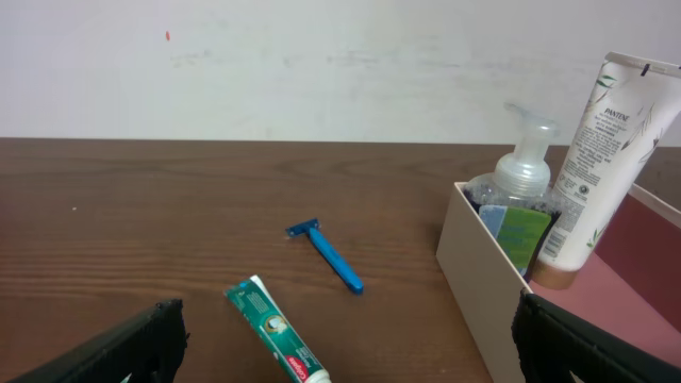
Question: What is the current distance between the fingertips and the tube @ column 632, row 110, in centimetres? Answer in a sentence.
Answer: The distance from the fingertips to the tube @ column 632, row 110 is 28.4 cm.

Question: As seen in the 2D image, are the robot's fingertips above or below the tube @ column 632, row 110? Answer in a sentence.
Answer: In the 2D image, the robot's fingertips are below the tube @ column 632, row 110.

